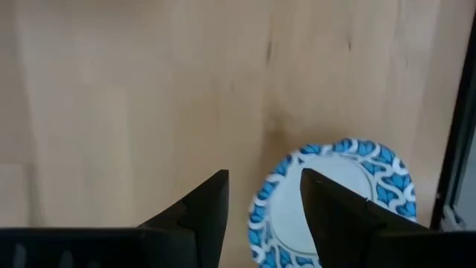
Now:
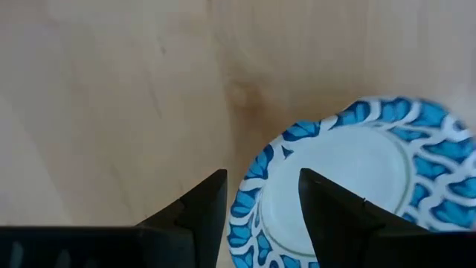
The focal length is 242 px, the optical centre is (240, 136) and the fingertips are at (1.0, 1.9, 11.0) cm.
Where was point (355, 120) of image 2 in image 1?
[342, 149]
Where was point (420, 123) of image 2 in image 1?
[380, 159]
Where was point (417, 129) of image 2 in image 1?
[378, 163]
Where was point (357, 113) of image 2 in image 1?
[344, 144]
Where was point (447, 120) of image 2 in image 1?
[395, 159]
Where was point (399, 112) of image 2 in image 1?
[368, 149]
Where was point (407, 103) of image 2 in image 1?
[373, 145]
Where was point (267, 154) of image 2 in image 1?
[288, 160]
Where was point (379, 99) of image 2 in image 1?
[357, 139]
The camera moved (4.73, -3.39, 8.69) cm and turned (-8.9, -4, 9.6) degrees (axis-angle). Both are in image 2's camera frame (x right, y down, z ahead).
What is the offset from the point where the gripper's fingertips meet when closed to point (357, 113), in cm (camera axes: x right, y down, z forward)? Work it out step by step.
In image 1: (344, 144)
Lens distortion: small
Without the rotation = (344, 144) rotated by (8.9, 4, -9.6) degrees = (363, 86)
Disparity in y = 86 - 113 = -27 px
Pixels from centre = 86 - 136 = -50 px
Depth = (focal length * move down - pixels from centre * move ahead) / disparity = (242 * (-3.39) - (-50) * 8.69) / (-27) = (-820.38 - (-434.5)) / (-27) = -385.88 / (-27) = 14.3 cm
Right of the camera = (x - centre x) * depth / focal length = (357 - 240) * 14.3 / 242 = 6.9 cm
Down from the camera = (y - centre y) * depth / focal length = (113 - 136) * 14.3 / 242 = -1.4 cm
Offset = (right, down, depth) - fingertips = (6.9, -1.4, 14.3) - (1.0, 1.9, 11.0) = (5.9, -3.3, 3.3) cm
Between the fingers? no
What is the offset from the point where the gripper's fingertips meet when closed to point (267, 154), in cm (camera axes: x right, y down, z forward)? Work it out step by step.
In image 1: (288, 160)
Lens distortion: small
Without the rotation = (288, 160) rotated by (8.9, 4, -9.6) degrees = (306, 113)
Disparity in y = 113 - 154 = -41 px
Pixels from centre = 113 - 136 = -23 px
Depth = (focal length * move down - pixels from centre * move ahead) / disparity = (242 * (-3.39) - (-23) * 8.69) / (-41) = (-820.38 - (-199.87)) / (-41) = -620.51 / (-41) = 15.1 cm
Right of the camera = (x - centre x) * depth / focal length = (267 - 240) * 15.1 / 242 = 1.7 cm
Down from the camera = (y - centre y) * depth / focal length = (154 - 136) * 15.1 / 242 = 1.1 cm
Offset = (right, down, depth) - fingertips = (1.7, 1.1, 15.1) - (1.0, 1.9, 11.0) = (0.7, -0.8, 4.1) cm
Between the fingers? no
